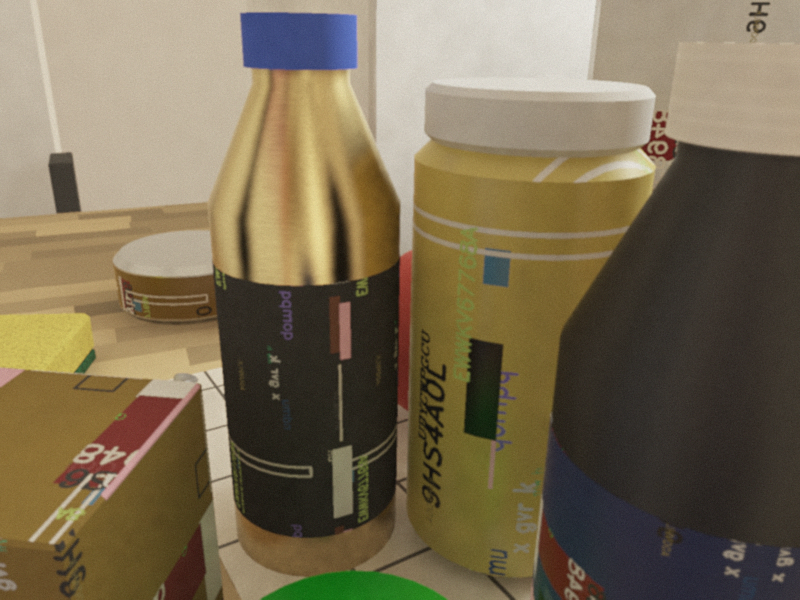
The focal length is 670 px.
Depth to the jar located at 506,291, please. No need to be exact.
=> Around 0.17 m
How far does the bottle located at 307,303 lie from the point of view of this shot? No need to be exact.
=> Around 0.17 m
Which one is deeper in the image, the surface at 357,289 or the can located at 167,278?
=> The can located at 167,278
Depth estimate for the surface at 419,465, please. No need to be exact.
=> Around 0.21 m
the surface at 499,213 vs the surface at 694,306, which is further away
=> The surface at 499,213
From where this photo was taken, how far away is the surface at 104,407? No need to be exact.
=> Around 0.16 m
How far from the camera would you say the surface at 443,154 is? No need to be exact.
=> Around 0.17 m
